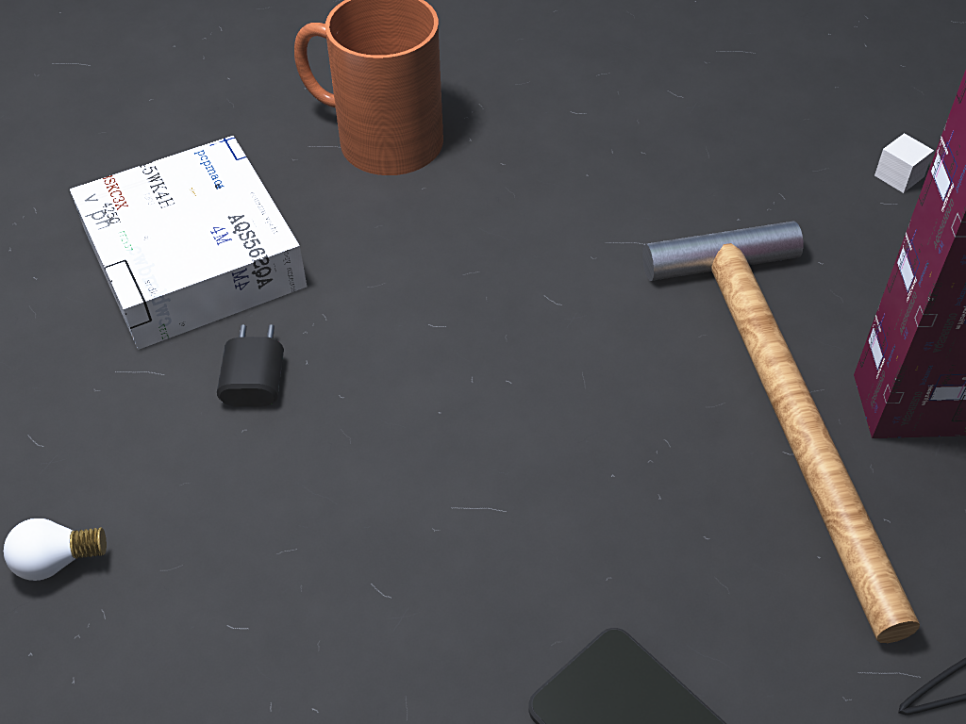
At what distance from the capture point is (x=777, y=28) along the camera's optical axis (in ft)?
3.441

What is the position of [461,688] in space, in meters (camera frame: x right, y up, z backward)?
(-0.012, -0.181, -0.667)

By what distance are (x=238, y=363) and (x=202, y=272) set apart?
7.2 cm

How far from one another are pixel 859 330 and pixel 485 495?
290 millimetres

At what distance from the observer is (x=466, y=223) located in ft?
2.950

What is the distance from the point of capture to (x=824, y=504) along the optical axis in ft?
2.360

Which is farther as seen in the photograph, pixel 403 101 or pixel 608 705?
pixel 403 101

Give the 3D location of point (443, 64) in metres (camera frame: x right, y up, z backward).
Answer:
(-0.033, 0.252, -1.021)

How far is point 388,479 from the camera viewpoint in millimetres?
756

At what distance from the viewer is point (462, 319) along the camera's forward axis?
33.05 inches

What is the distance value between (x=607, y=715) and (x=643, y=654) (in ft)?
0.138

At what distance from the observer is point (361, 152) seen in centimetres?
92.2

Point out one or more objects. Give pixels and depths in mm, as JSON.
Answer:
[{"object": "bulb", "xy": [49, 548], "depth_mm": 692}, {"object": "mug", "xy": [381, 88], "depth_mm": 869}]

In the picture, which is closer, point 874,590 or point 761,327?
point 874,590

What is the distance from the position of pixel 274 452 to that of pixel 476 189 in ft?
0.905

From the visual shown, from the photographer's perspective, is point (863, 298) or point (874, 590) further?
point (863, 298)

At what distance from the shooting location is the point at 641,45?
1.035m

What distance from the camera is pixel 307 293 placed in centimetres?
85.6
